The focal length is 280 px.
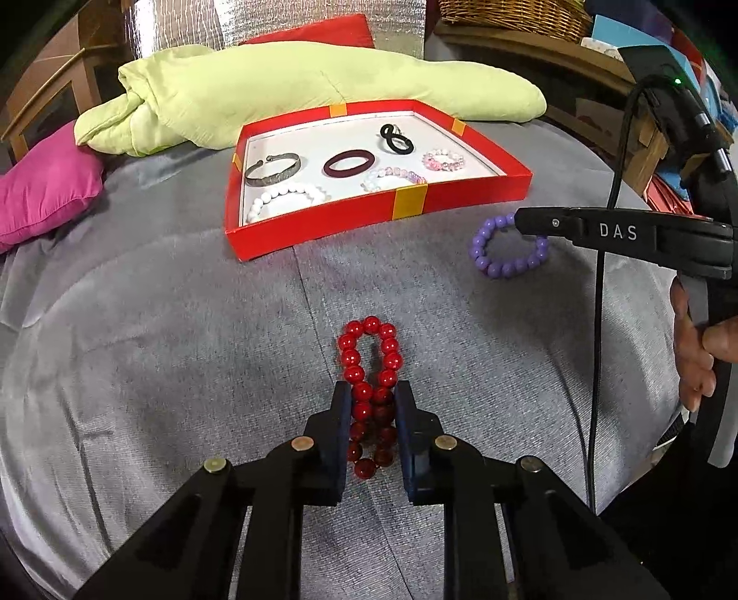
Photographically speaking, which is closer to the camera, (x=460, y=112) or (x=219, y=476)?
(x=219, y=476)

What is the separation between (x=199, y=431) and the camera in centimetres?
12.3

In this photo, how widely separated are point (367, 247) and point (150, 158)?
17.38 inches

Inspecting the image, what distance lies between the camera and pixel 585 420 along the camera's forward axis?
122mm

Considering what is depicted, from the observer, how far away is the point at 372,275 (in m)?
0.177

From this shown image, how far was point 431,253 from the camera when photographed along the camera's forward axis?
187 mm

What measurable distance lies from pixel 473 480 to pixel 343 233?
180mm

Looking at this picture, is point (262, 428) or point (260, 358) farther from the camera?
point (260, 358)

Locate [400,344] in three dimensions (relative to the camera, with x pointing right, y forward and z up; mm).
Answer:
(17, 150, -15)

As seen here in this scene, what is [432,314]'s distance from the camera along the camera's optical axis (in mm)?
160

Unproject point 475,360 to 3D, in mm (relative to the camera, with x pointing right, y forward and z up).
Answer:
(58, 144, -24)

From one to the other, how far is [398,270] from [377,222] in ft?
0.168

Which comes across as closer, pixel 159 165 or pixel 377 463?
pixel 377 463

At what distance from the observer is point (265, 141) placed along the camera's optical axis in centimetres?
31.5

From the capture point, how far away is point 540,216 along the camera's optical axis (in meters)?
0.146

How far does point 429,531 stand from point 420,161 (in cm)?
30.4

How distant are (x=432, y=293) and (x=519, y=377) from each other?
72 mm

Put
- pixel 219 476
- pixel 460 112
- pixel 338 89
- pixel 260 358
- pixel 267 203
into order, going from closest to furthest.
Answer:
pixel 219 476, pixel 260 358, pixel 267 203, pixel 338 89, pixel 460 112

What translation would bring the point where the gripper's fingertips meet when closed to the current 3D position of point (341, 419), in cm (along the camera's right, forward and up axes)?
(-0.9, -3.7, -0.1)

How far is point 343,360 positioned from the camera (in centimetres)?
13.9

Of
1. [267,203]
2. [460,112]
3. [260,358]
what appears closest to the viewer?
[260,358]

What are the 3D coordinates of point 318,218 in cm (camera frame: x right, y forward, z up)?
(-3.5, 18.6, 6.8)

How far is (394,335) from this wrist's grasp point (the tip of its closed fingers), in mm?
33

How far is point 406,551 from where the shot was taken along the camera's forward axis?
9.7cm

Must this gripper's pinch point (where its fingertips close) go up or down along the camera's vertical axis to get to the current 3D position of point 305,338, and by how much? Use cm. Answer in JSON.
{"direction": "up", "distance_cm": 2.3}

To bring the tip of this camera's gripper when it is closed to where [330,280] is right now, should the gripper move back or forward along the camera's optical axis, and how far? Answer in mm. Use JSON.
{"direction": "forward", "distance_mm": 45}

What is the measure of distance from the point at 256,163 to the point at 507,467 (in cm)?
35.3
